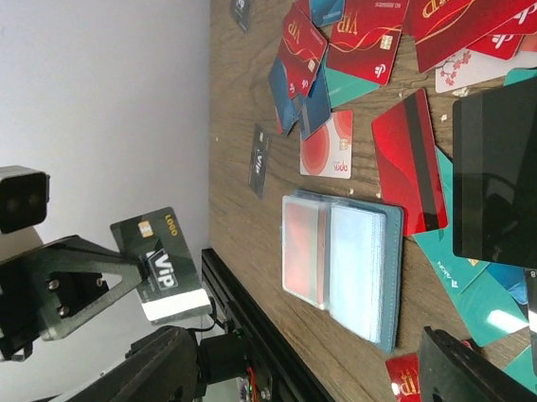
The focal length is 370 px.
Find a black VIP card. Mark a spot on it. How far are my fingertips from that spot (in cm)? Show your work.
Where the fingertips would meet: at (307, 350), depth ≈ 9.5 cm
Black VIP card: at (173, 295), depth ≈ 27.7 cm
Ahead = object depth - fingertip depth = 27.7 - 9.5 = 18.2 cm
Right of the fingertips ≈ -9.7 cm
Down from the fingertips ≈ 2.4 cm
Total distance = √(ahead² + right² + down²) = √(18.2² + (-9.7)² + 2.4²) = 20.8 cm
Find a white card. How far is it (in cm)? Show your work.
Position in the image: (325, 153)
Opposite edges: (325, 176), (326, 122)
Size in pixels = √((326 - 325)² + (176 - 122)²) = 54 px
Real size ≈ 4.7 cm
Depth = focal length × real size / size in pixels = 370 × 4.7 / 54 = 32.2 cm
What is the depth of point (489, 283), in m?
0.191
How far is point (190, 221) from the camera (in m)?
0.762
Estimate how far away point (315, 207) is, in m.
0.316
